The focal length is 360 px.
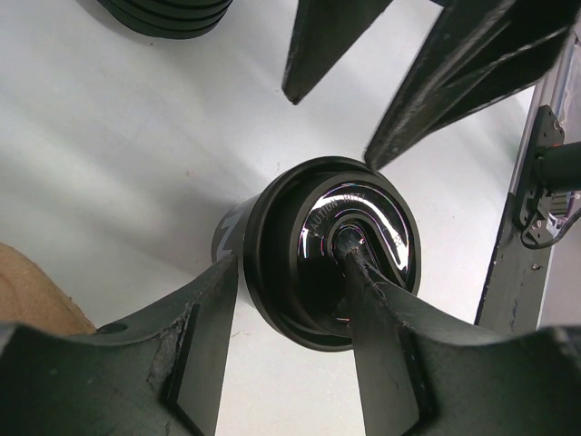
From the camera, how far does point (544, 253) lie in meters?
0.477

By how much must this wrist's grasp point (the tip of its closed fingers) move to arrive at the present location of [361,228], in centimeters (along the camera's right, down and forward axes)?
(3.1, -1.4, 0.5)

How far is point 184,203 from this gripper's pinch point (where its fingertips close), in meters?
0.099

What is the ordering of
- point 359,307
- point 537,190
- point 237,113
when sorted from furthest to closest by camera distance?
point 537,190 → point 237,113 → point 359,307

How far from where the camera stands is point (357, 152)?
30.2 centimetres

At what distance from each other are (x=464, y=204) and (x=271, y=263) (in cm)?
31.8

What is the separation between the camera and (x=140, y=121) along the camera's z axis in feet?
0.681

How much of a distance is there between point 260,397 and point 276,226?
153 mm

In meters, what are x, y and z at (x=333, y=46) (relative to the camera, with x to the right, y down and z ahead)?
(0.019, -0.083, 0.167)

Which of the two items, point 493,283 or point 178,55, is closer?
point 178,55

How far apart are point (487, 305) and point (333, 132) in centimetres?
27.2

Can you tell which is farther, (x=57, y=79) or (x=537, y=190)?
(x=537, y=190)

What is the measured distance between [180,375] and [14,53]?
0.633 ft

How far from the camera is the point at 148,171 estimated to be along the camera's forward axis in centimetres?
20.8

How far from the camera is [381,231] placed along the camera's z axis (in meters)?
0.157

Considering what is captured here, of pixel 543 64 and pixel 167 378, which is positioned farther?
pixel 543 64

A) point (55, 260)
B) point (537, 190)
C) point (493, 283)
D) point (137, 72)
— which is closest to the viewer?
point (55, 260)

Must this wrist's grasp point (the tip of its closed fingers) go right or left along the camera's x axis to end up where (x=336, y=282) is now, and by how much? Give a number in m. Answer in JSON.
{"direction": "right", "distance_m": 0.019}

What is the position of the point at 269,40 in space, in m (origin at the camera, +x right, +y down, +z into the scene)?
(-0.018, -0.133, 0.261)

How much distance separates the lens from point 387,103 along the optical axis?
328mm

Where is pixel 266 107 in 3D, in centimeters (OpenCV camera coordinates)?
(-2.0, -8.2, 25.6)

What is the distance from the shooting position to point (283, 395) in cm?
24.8

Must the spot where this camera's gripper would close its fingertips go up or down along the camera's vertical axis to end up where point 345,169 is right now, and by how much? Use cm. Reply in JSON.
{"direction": "up", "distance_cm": 4.1}

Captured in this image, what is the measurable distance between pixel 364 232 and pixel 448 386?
0.339 ft

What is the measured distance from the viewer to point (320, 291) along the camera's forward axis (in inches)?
5.48

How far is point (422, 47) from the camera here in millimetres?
116

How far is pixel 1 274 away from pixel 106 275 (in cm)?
7.4
